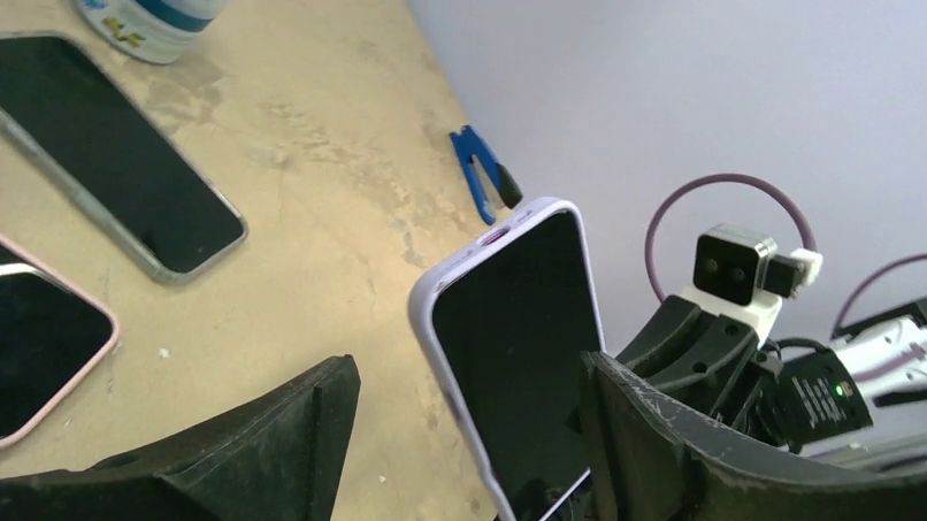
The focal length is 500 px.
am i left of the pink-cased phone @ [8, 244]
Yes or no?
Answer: No.
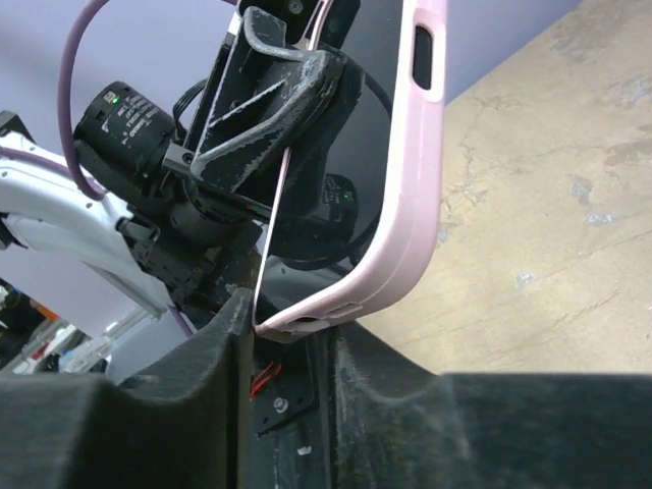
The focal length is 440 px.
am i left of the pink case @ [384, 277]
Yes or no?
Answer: Yes.
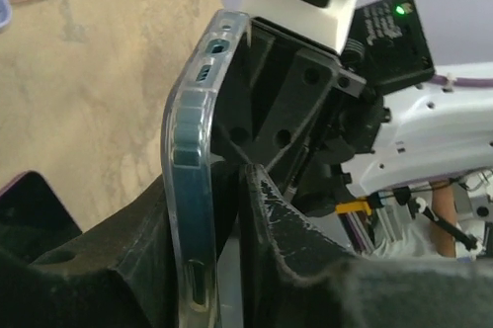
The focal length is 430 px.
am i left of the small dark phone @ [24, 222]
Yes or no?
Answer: No.
